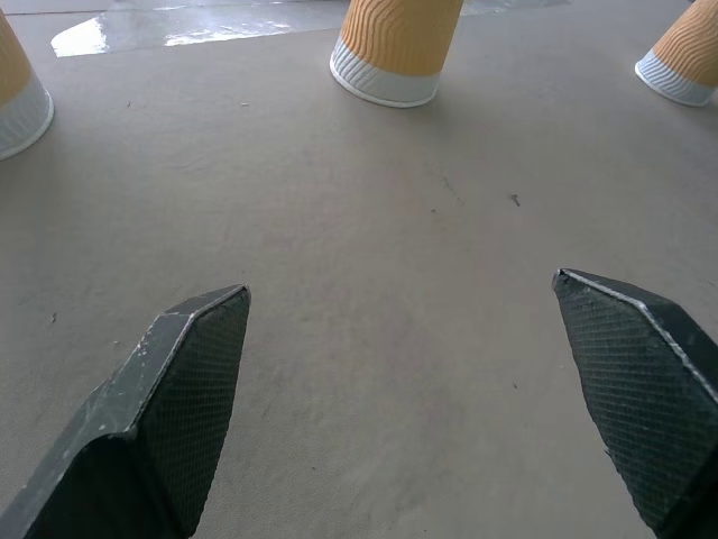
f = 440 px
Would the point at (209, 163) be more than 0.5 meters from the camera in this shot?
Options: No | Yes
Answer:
No
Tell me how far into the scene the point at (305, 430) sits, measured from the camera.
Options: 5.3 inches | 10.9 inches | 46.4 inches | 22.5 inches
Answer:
5.3 inches
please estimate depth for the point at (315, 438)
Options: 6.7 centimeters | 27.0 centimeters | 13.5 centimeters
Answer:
13.5 centimeters
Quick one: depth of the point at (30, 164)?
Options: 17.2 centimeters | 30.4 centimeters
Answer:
17.2 centimeters
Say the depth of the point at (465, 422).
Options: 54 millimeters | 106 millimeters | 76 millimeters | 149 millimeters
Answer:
149 millimeters
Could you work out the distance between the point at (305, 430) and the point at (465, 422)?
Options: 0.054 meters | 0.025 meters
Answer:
0.054 meters
